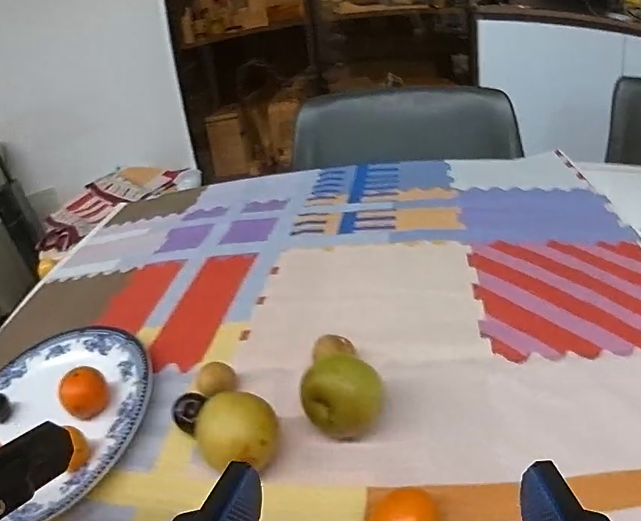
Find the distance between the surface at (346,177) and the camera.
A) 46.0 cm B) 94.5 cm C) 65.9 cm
C
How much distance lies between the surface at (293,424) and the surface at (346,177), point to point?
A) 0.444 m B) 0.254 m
A
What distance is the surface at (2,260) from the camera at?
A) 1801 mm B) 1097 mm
A
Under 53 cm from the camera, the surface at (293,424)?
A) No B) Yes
B
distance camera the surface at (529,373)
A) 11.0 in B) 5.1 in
A
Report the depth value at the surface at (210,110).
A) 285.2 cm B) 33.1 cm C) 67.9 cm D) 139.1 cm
D
